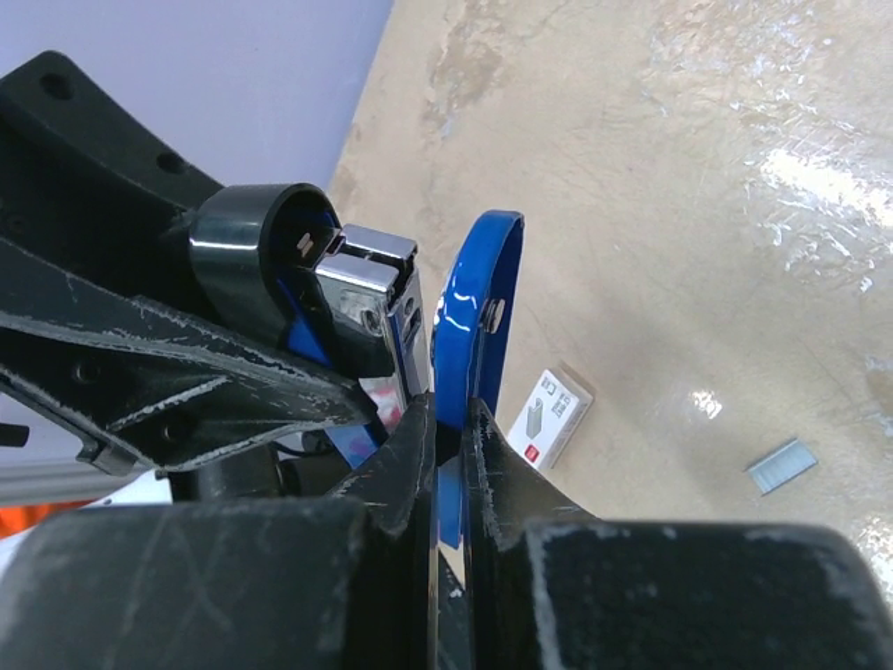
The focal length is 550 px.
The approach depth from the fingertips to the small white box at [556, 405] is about 3.6 inches.
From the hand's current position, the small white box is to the right.
